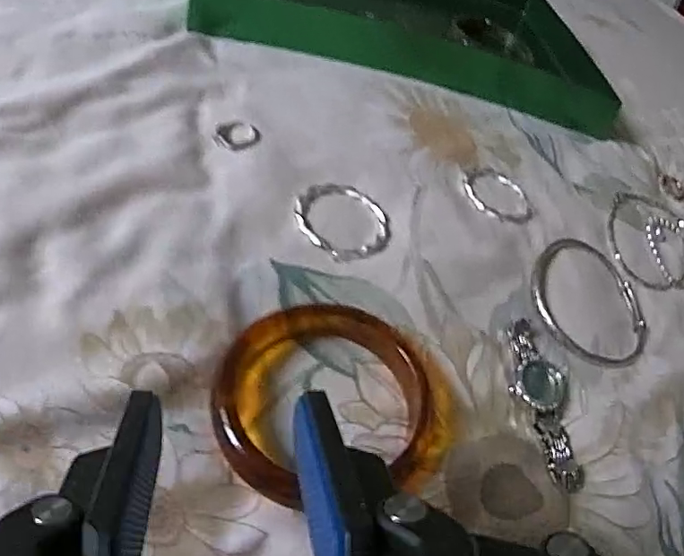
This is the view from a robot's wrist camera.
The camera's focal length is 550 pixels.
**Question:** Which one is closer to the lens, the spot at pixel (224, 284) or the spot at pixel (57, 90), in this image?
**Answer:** spot at pixel (224, 284)

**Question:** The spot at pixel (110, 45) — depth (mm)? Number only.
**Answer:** 274

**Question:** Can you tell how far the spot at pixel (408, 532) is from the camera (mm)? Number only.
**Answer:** 78

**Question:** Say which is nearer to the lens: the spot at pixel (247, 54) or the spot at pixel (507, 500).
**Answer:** spot at pixel (507, 500)

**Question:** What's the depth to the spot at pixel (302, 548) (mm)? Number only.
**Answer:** 150

